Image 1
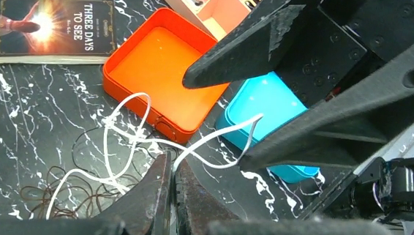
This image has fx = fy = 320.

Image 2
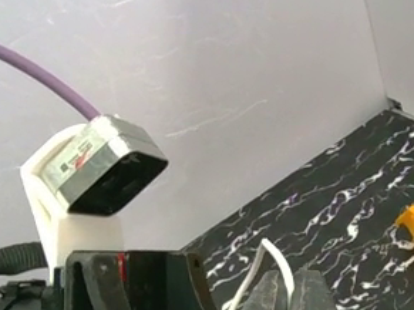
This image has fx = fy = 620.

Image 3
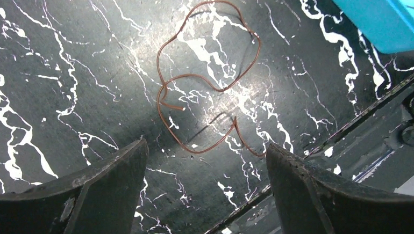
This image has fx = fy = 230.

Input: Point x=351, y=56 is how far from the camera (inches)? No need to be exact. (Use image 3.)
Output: 11
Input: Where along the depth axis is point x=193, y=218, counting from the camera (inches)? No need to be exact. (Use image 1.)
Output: 3
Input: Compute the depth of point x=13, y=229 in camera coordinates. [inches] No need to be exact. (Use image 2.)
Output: 32
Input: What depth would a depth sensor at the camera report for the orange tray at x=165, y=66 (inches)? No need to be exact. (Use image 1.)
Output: 23
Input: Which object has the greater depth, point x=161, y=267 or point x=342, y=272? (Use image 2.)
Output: point x=342, y=272
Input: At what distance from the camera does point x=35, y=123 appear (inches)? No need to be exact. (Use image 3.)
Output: 9
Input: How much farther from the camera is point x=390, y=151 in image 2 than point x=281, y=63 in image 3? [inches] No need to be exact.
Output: 25
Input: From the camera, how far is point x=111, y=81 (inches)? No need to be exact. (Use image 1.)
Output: 19
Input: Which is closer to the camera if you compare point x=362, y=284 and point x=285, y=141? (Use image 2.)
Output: point x=362, y=284
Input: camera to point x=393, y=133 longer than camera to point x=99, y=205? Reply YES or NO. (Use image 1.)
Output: NO
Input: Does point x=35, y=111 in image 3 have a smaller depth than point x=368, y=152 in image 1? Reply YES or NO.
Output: NO
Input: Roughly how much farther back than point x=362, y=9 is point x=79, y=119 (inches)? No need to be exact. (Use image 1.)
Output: 13
